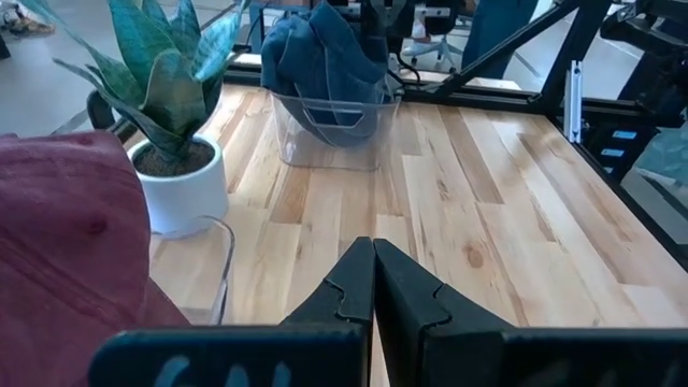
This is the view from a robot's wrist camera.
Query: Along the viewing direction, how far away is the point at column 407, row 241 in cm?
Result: Around 40.6 cm.
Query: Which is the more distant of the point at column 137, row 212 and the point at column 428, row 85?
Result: The point at column 428, row 85.
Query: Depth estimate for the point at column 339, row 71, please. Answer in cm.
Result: Around 45.0 cm.
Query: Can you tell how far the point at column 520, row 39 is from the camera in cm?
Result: Around 74.2 cm.
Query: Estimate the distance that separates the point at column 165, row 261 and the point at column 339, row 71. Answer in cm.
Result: Around 30.4 cm.
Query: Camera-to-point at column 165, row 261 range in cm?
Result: Around 35.4 cm.
